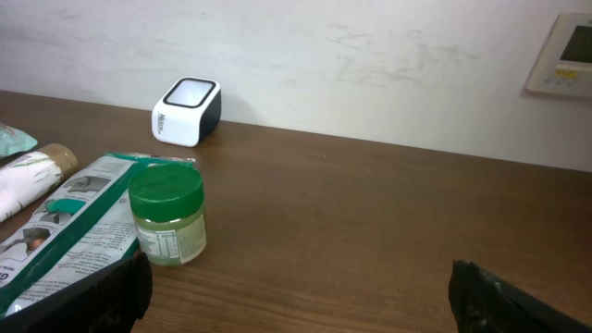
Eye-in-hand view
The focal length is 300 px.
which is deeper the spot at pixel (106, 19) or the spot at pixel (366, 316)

spot at pixel (106, 19)

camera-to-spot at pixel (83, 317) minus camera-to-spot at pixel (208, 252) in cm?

-25.2

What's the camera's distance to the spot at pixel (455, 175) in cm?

52.3

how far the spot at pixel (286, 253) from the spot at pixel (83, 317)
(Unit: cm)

27.0

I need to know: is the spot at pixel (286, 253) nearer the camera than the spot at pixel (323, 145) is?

Yes

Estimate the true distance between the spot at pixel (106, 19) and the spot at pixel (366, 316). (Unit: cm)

67.3

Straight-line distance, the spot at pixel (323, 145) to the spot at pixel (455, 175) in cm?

24.0

